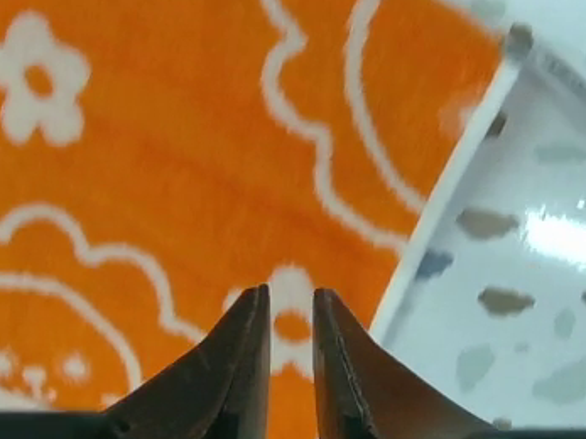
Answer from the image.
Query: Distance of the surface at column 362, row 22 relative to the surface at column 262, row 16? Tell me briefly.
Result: Somewhere around 35 mm.
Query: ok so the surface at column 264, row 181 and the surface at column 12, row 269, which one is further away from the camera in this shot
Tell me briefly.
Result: The surface at column 12, row 269 lies farther out.
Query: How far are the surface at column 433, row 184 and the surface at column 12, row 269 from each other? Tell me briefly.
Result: approx 182 mm
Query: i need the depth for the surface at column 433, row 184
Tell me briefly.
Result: Depth: 216 mm.
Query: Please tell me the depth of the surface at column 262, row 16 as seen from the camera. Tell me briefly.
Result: 221 mm or so.
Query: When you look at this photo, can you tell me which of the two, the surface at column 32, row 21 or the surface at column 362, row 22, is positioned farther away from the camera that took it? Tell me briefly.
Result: The farther one is the surface at column 32, row 21.
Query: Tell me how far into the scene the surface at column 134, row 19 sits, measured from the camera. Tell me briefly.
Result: 235 mm, roughly.
